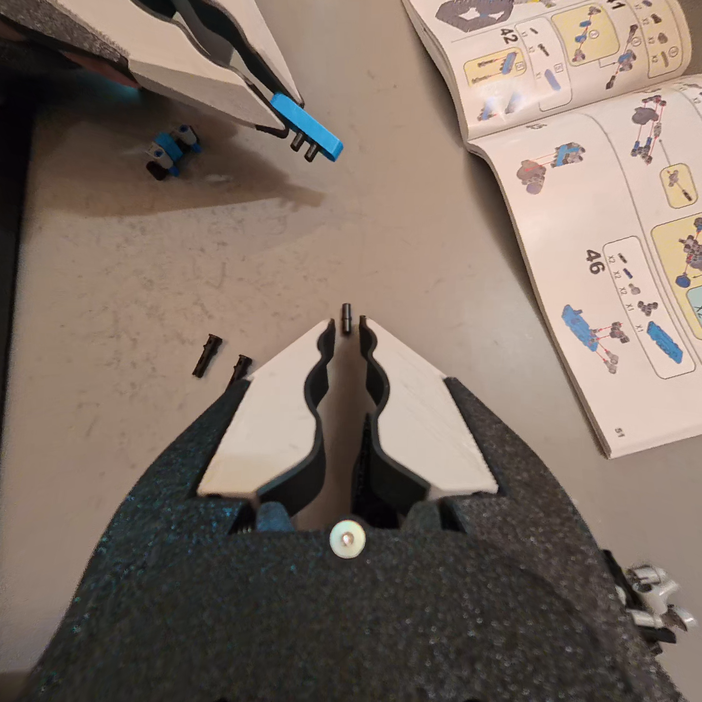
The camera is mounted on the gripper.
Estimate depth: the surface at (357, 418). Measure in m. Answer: Approximately 0.149 meters.
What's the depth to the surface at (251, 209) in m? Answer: Approximately 0.180 meters.
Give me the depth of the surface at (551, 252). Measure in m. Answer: Approximately 0.150 meters.
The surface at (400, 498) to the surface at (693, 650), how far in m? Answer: Approximately 0.159 meters.
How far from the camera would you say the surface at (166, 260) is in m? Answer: Approximately 0.177 meters.
